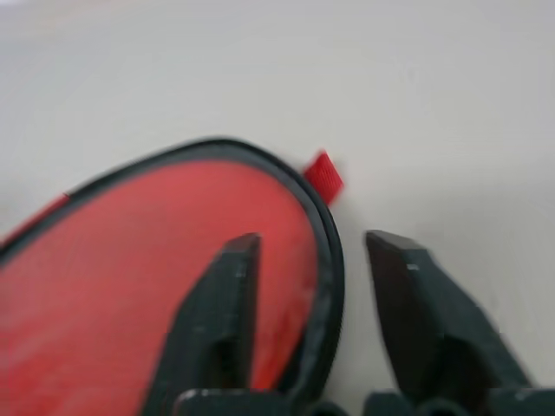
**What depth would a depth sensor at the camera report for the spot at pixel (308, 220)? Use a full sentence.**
The spot at pixel (308, 220) appears at a camera distance of 13.6 centimeters.

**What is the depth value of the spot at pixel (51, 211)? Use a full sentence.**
From the look of it, the spot at pixel (51, 211) is 20.9 centimeters from the camera.

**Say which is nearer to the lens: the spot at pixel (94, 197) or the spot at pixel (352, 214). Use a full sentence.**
Of the two, the spot at pixel (94, 197) and the spot at pixel (352, 214), the one nearest the camera is the spot at pixel (352, 214).

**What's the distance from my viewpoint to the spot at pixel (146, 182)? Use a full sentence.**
In this image, the depth of the spot at pixel (146, 182) is roughly 19.1 centimeters.

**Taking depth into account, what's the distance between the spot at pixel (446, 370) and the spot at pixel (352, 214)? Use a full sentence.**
distance from the spot at pixel (446, 370) to the spot at pixel (352, 214) is roughly 10.6 centimeters

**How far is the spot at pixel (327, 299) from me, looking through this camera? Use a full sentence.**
The spot at pixel (327, 299) is at a depth of 11.5 centimeters.

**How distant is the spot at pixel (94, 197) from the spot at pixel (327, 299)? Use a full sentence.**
The vector from the spot at pixel (327, 299) to the spot at pixel (94, 197) has a length of 15.5 centimeters.

